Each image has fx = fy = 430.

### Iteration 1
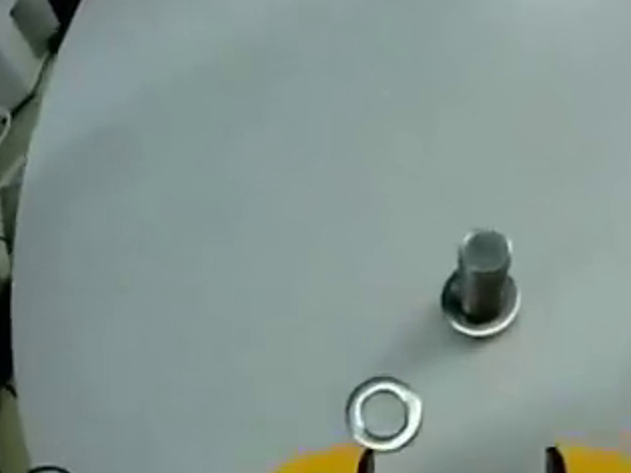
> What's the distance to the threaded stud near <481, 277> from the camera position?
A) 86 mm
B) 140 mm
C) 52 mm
B
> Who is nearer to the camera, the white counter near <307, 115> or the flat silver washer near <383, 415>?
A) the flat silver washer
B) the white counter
A
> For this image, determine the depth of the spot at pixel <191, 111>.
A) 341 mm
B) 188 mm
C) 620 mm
A

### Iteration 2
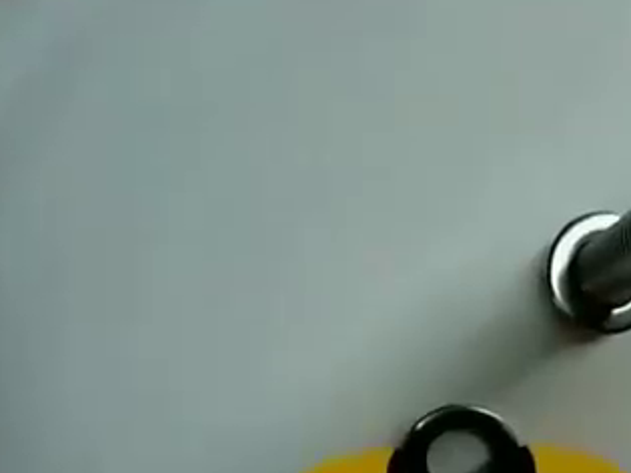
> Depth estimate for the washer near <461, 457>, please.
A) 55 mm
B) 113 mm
B
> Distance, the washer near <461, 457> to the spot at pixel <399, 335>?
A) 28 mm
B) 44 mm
B
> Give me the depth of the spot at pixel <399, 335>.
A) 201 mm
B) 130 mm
B
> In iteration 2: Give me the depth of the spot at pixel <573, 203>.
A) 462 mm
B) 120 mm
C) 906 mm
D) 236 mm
B

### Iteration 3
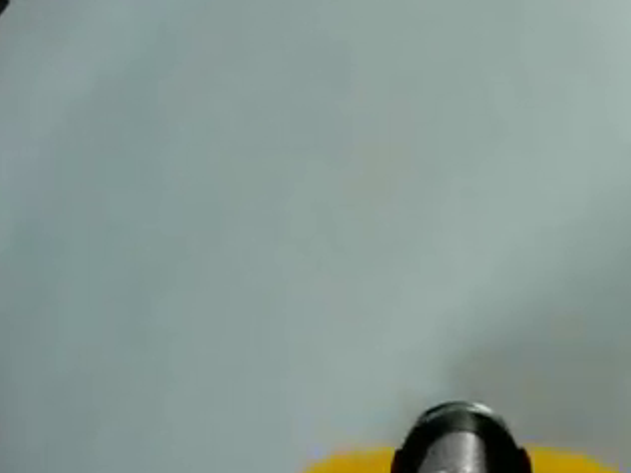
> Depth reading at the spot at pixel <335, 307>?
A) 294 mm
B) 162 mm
B
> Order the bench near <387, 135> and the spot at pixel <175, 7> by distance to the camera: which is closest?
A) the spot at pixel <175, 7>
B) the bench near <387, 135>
B
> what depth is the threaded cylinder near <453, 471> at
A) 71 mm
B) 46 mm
A

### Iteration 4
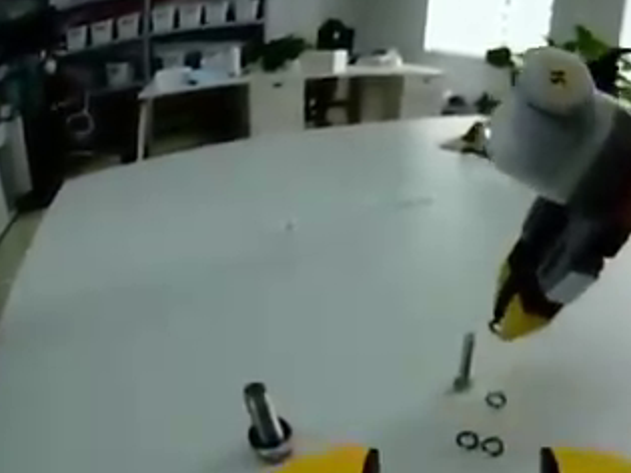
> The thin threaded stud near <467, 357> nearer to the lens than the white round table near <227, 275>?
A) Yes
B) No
A
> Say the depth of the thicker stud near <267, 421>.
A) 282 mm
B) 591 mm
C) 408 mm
A
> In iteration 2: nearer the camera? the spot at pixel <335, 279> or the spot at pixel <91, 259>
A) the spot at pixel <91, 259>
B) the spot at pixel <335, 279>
B
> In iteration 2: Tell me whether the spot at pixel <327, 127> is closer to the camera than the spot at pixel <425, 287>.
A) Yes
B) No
B
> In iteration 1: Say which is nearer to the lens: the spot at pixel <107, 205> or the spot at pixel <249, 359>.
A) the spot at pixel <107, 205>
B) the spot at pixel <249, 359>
B
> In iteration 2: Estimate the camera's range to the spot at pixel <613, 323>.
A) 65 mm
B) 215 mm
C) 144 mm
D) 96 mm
D
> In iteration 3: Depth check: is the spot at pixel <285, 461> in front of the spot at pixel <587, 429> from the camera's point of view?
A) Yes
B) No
B
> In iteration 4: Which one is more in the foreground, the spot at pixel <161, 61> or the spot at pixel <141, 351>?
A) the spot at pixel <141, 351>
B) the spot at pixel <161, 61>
A
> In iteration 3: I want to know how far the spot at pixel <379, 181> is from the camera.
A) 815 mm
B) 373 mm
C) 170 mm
C
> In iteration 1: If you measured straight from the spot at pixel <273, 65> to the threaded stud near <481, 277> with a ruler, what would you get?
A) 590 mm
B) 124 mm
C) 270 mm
C
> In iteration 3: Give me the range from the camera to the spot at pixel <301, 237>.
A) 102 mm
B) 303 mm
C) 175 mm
C
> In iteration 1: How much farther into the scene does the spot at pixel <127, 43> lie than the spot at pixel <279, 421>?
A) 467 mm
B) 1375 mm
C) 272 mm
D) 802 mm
C
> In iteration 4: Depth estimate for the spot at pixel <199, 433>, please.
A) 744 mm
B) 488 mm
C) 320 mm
C
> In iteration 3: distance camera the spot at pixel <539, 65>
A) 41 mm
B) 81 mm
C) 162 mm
C
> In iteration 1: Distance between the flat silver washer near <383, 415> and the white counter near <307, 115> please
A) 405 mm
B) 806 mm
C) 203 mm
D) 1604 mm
C
